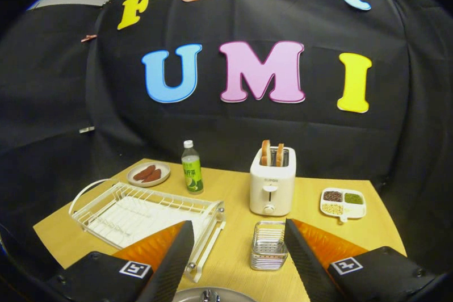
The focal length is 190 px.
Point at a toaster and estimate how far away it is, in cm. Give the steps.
Location: (271, 177)
Endpoints: (250, 180), (294, 181)
Size in the image = sqrt((294 - 250)^2 + (181 - 180)^2) = 44 px
Real size ≈ 11.1 cm
Depth = focal length * real size / size in the image = 190 * 11.1 / 44 = 47.9 cm
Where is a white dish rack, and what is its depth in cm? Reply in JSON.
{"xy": [133, 210], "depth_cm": 48.7}
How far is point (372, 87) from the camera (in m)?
0.613
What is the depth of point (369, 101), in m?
0.643
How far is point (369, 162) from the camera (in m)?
0.749
